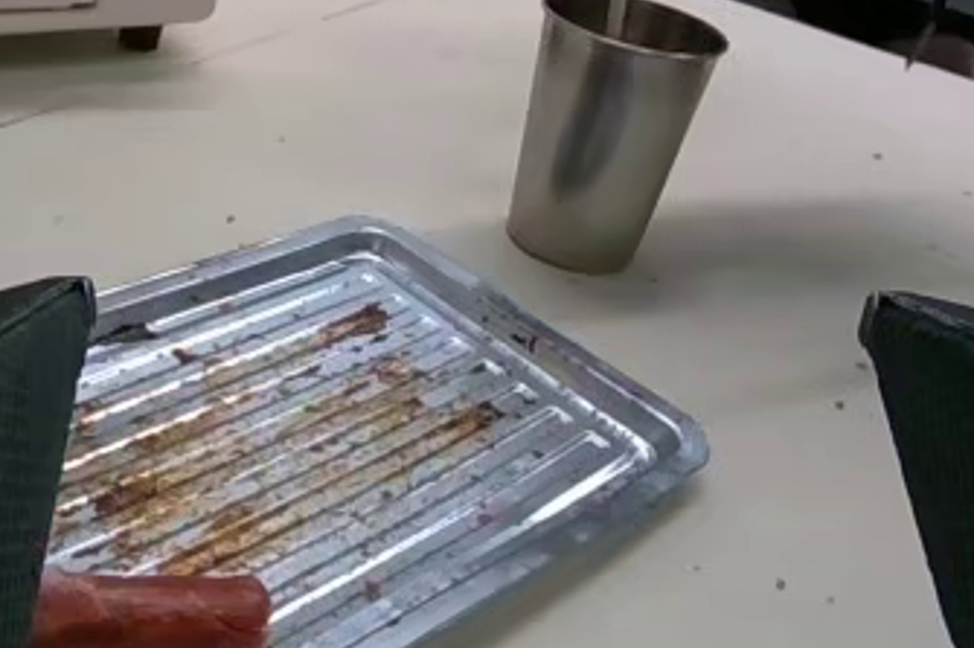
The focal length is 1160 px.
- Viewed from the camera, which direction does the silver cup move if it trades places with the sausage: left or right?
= left
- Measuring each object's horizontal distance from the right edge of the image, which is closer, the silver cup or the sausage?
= the silver cup
